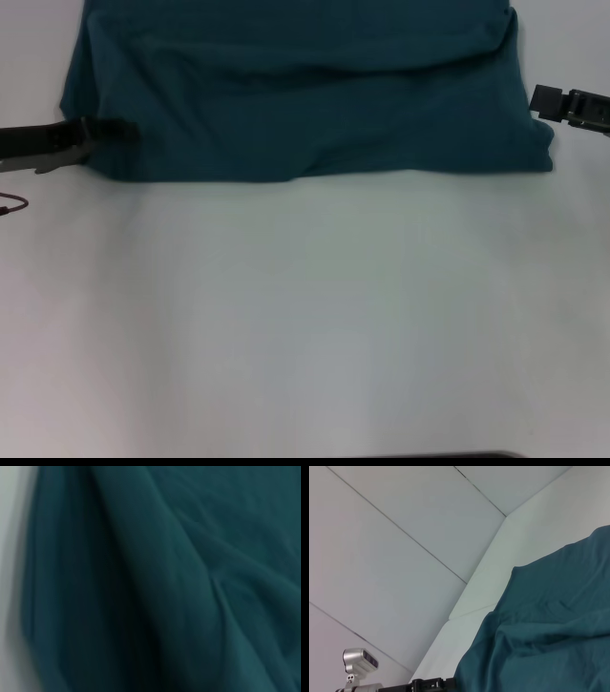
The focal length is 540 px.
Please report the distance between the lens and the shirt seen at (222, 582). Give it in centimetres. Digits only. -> 31.5
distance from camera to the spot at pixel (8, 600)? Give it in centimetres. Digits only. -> 21.2
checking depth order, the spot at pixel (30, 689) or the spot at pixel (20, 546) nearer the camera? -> spot at pixel (30, 689)
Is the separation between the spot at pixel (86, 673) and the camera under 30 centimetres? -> yes
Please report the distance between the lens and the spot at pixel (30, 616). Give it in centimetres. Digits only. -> 21.1
